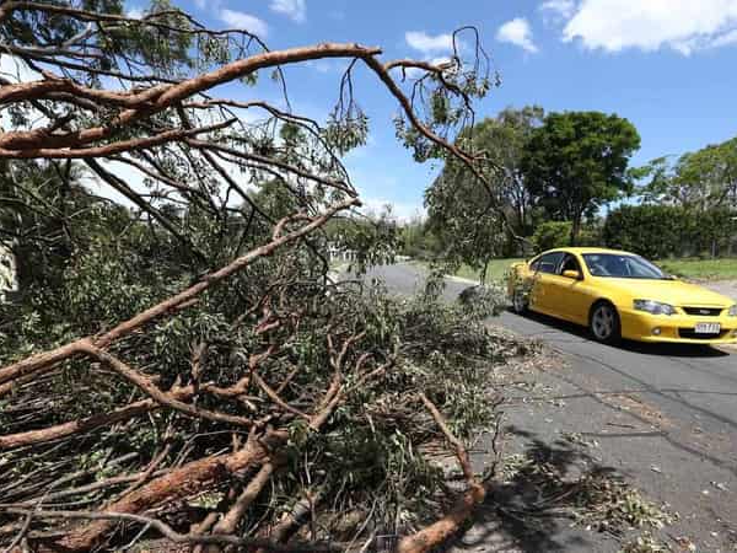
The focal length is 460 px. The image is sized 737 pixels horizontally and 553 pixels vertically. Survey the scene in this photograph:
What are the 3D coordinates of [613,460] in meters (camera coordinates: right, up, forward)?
(1.65, -1.23, 3.01)

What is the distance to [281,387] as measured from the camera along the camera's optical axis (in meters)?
2.99

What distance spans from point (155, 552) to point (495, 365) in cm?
354

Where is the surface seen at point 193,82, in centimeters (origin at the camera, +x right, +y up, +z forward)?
(-79, 88, 211)

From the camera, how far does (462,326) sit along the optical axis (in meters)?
4.27

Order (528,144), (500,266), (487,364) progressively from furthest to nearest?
(528,144) > (500,266) > (487,364)

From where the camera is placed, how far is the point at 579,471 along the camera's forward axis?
2877 millimetres

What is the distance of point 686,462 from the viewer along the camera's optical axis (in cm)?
300

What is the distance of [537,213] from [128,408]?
1379 inches

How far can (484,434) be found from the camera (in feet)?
11.1

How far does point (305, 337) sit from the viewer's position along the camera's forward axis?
333 centimetres

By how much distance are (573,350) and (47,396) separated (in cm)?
558

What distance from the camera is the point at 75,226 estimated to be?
4.01 meters

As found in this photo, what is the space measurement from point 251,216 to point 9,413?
2.29 metres

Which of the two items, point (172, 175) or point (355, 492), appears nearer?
point (355, 492)

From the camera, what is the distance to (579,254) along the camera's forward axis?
748cm

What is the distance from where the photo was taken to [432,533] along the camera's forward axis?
6.88 ft

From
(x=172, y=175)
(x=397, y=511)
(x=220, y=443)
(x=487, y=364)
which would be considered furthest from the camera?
(x=172, y=175)

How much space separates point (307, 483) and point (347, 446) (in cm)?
30

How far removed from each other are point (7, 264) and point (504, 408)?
4.75 metres

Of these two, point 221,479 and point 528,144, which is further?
point 528,144

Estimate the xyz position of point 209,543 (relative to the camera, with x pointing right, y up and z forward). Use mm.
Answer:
(-678, -1144, 1988)
